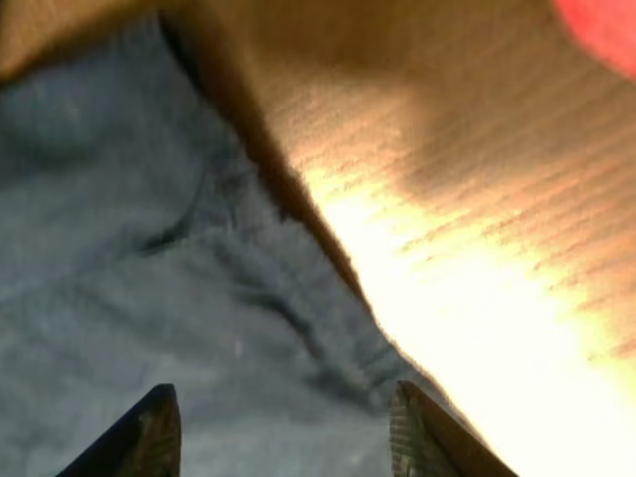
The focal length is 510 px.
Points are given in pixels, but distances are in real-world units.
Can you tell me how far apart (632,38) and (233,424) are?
14.7cm

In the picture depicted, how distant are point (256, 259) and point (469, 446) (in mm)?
81

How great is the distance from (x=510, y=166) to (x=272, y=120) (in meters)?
0.057

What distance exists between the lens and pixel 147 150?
0.413 feet

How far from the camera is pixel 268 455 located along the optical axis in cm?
16.9

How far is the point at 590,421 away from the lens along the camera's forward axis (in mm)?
153

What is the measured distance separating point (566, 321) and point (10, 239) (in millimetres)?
157

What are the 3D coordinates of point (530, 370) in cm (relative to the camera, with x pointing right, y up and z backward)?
(6.0, -3.7, -14.6)

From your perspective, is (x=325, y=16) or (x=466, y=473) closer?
(x=466, y=473)

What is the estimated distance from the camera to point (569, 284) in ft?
0.435

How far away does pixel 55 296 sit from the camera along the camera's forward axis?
0.150m

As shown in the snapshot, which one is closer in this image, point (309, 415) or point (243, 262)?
point (243, 262)

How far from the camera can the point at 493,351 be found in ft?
0.474

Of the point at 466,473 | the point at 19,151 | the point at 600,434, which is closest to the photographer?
the point at 466,473

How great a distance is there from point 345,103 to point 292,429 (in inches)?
4.10

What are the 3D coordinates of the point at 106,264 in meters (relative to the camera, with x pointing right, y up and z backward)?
(-0.062, -0.007, -0.143)

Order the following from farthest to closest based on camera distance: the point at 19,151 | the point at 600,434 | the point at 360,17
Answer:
the point at 600,434
the point at 19,151
the point at 360,17

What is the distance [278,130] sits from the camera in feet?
0.398

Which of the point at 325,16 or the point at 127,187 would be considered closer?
the point at 325,16

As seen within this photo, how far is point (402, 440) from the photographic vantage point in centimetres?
8.8

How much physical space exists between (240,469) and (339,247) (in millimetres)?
92

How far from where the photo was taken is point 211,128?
0.399 ft

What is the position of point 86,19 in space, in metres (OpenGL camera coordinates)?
(-0.054, 0.051, -0.113)
